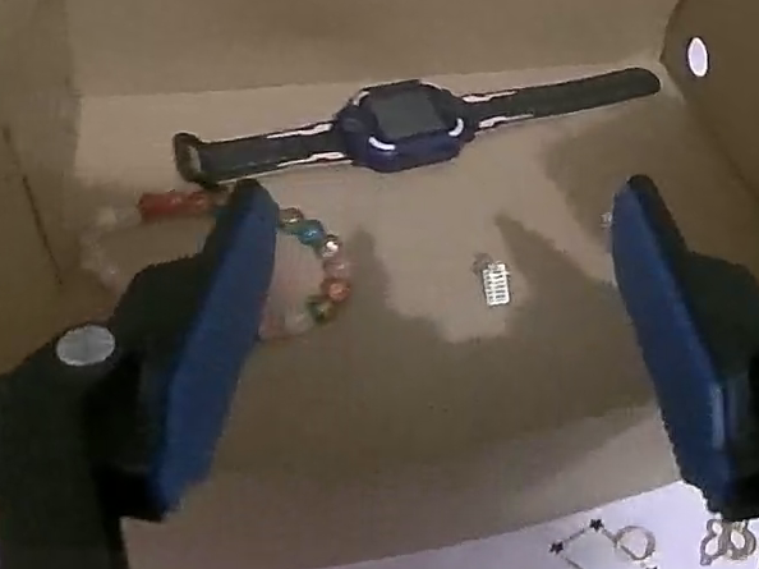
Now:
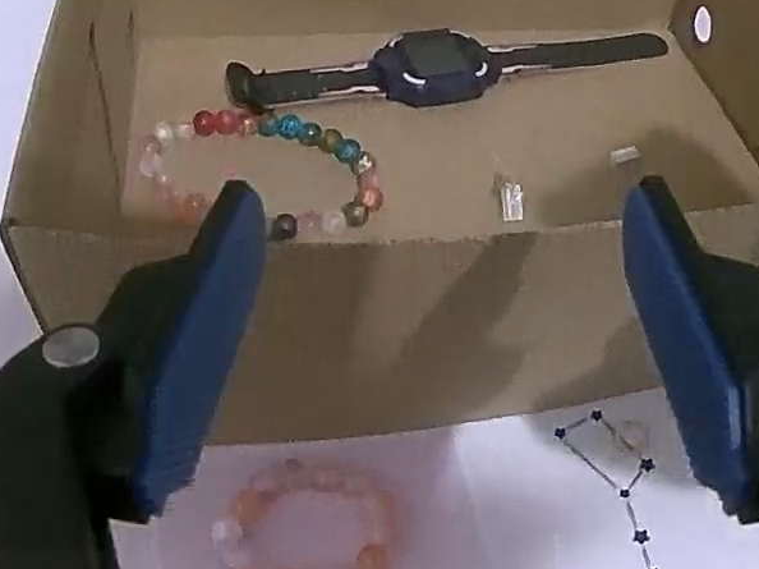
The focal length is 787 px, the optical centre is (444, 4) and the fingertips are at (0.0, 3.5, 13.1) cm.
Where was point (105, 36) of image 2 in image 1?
[25, 121]
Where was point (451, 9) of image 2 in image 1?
[421, 50]
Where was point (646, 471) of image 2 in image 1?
out of view
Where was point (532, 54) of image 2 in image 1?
[511, 102]
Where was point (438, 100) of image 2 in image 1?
[410, 163]
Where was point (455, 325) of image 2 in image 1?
[440, 431]
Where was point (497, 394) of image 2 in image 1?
[489, 508]
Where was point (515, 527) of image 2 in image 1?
out of view
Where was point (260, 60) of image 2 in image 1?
[209, 127]
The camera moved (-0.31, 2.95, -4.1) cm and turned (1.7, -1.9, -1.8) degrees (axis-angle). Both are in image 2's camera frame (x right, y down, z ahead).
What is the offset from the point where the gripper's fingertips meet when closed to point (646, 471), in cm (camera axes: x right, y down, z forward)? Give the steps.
Same point in image 1: out of view, so can't triangulate
Depth ~ 22.0 cm
Right of the camera ~ 6.7 cm
Down from the camera ~ 15.4 cm
From the fingertips = (right, down, depth) - fingertips = (6.7, 15.4, 22.0) - (0.0, 3.5, 13.1) = (6.7, 11.9, 8.9) cm
Between the fingers? no
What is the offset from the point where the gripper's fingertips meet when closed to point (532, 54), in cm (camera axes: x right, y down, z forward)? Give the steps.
Same point in image 1: (511, 102)
Lens distortion: small
With the camera's turn undone = (511, 102) rotated by (-1.7, 1.9, 1.8) degrees = (534, 129)
Disparity in y = 129 - 54 = 75 px
Pixels from centre = 129 - 4 = 125 px
Depth = (focal length * move down - pixels from centre * move ahead) / disparity = (787 * 2.95 - 125 * (-4.1)) / 75 = (2321.65 - (-512.5)) / 75 = 2834.15 / 75 = 37.8 cm
Right of the camera = (x - centre x) * depth / focal length = (532 - 444) * 37.8 / 787 = 4.2 cm
Down from the camera = (y - centre y) * depth / focal length = (54 - 4) * 37.8 / 787 = 2.4 cm
From the fingertips = (right, down, depth) - fingertips = (4.2, 2.4, 37.8) - (0.0, 3.5, 13.1) = (4.2, -1.1, 24.7) cm
Between the fingers? no
